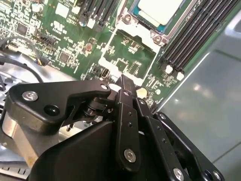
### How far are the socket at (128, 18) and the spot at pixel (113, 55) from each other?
0.050 m

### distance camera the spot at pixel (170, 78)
0.224 m

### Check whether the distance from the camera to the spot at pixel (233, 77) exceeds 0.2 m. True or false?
false

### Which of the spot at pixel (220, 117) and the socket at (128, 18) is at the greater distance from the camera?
the socket at (128, 18)

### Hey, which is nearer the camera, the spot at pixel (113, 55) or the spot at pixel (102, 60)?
the spot at pixel (102, 60)

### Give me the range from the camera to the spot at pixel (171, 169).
0.067 m

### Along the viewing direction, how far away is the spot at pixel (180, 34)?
0.191 m

